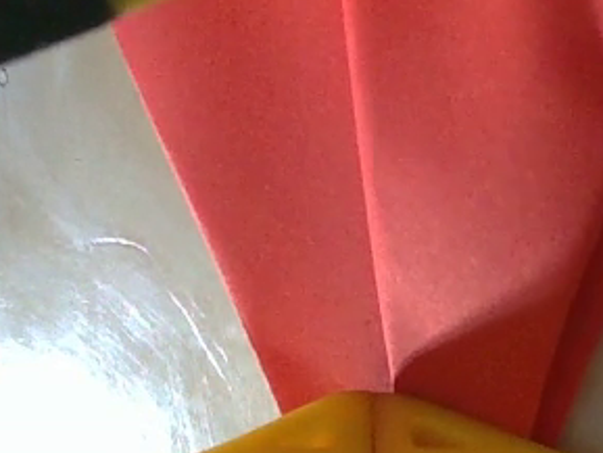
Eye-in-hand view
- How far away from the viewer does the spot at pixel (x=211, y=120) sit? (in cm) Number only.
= 10
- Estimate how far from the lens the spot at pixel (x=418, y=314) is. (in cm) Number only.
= 9
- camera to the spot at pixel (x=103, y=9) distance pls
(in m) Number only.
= 0.04
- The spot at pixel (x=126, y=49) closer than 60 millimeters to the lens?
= no
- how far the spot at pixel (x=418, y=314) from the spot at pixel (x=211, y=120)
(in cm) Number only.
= 3
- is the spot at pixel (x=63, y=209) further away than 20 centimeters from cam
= no
